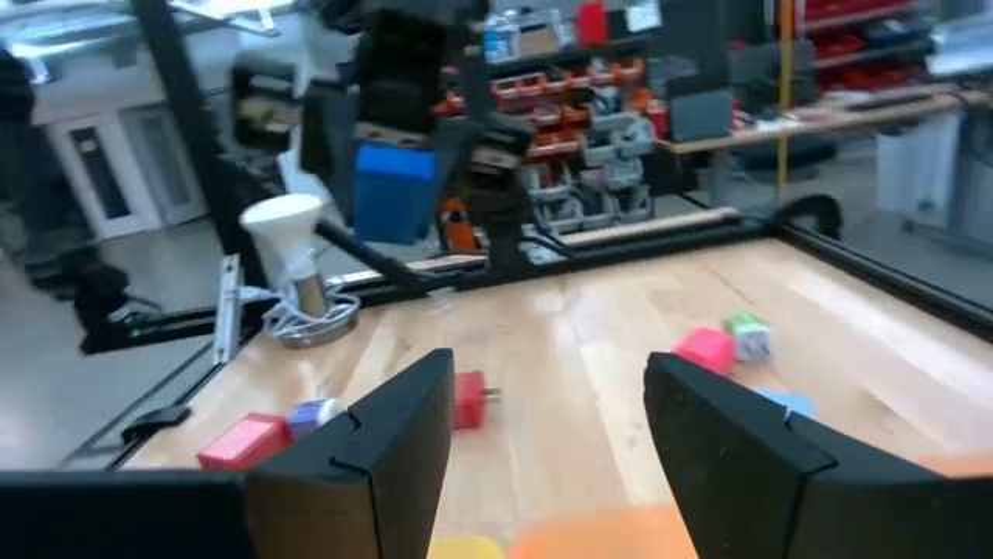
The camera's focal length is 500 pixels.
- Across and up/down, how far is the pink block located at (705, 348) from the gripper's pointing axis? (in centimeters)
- In the gripper's frame, pointing the fingers straight at the pink block located at (705, 348) calls for a shift of 14.6 cm to the right and 12.6 cm down.
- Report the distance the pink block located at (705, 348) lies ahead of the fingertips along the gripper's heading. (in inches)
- The forward distance from the fingertips along the gripper's axis to the pink block located at (705, 348) is 9.7 in.
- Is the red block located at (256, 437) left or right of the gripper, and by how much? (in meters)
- The horizontal offset in the image from the tool tip to the red block located at (256, 437) is 0.201 m to the left.
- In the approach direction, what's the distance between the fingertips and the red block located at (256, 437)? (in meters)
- Looking down the gripper's axis, the fingertips are behind the red block located at (256, 437) by 0.226 m.
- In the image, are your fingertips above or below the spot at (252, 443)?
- The fingertips appear above the spot at (252, 443) in the image.
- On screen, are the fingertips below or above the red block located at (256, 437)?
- In the camera image, the fingertips are above the red block located at (256, 437).
